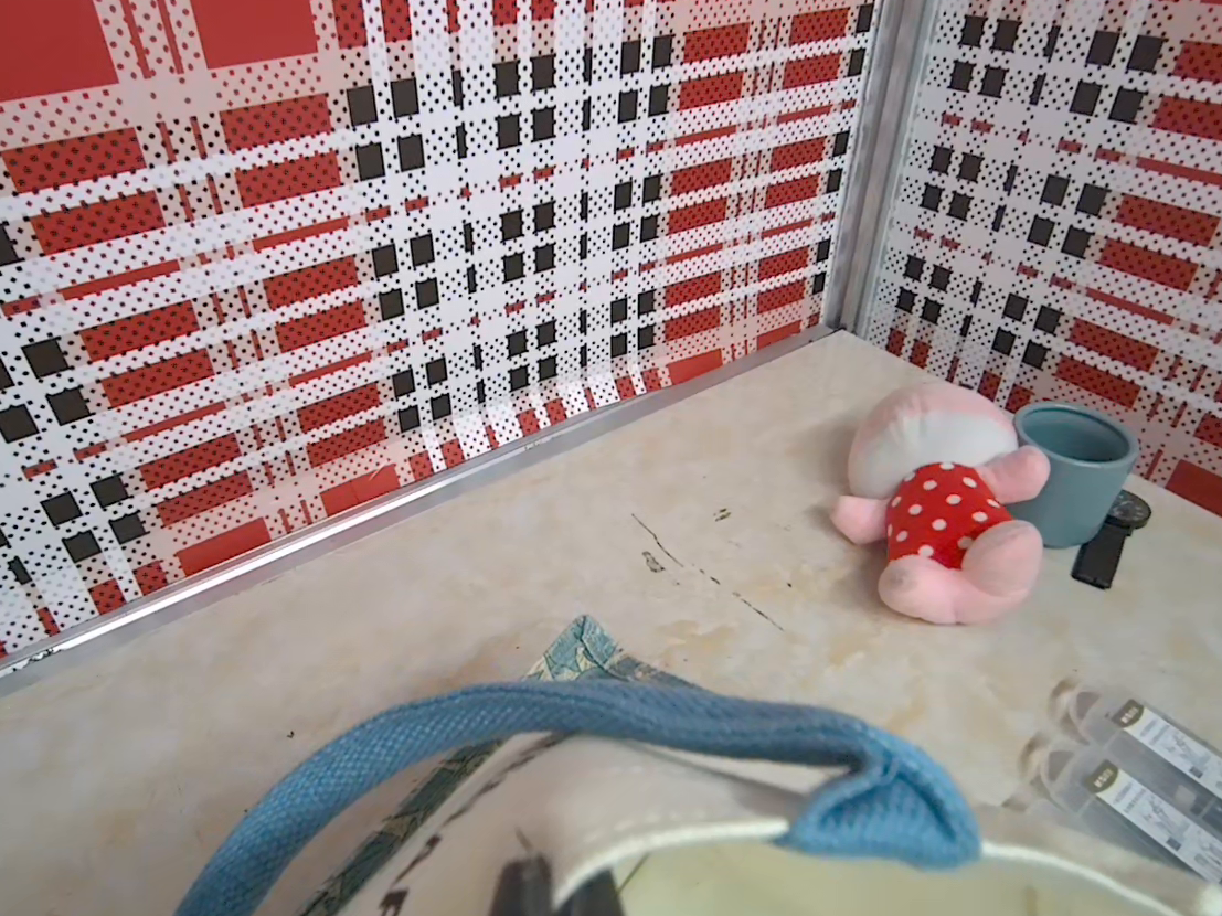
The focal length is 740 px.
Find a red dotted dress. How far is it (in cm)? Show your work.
Position in the image: (947, 507)
Edges: (899, 559), (978, 476)
Size in the image = sqrt((978 - 899)^2 + (559 - 476)^2) = 115 px
True size: about 7.1 cm
Depth = focal length * true size / size in the image = 740 * 7.1 / 115 = 45.7 cm
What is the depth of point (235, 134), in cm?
45.6
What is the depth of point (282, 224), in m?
0.498
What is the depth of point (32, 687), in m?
0.493
